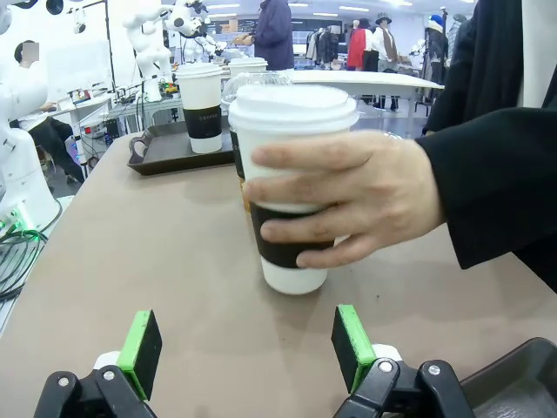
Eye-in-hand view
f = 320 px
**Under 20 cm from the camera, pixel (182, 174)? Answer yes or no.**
no

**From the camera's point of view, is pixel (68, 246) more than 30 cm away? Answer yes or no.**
yes

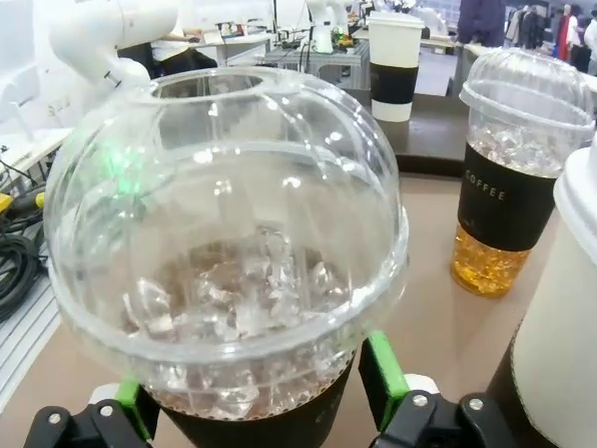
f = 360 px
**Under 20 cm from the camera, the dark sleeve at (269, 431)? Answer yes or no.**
yes

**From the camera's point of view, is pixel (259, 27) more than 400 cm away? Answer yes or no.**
no

